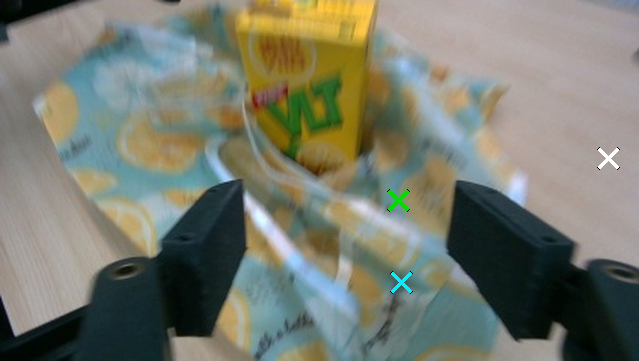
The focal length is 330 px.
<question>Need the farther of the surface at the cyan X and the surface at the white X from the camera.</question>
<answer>the surface at the white X</answer>
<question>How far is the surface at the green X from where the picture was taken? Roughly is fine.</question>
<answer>7 inches</answer>
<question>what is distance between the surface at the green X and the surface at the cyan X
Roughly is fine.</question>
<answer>2 inches</answer>
